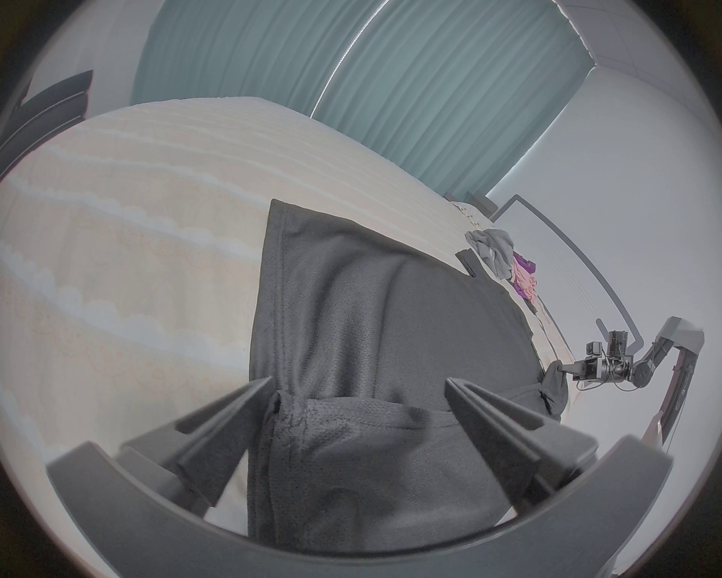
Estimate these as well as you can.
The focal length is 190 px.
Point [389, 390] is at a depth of 0.12 metres.
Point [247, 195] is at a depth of 0.17 metres.
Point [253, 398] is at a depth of 0.07 metres.
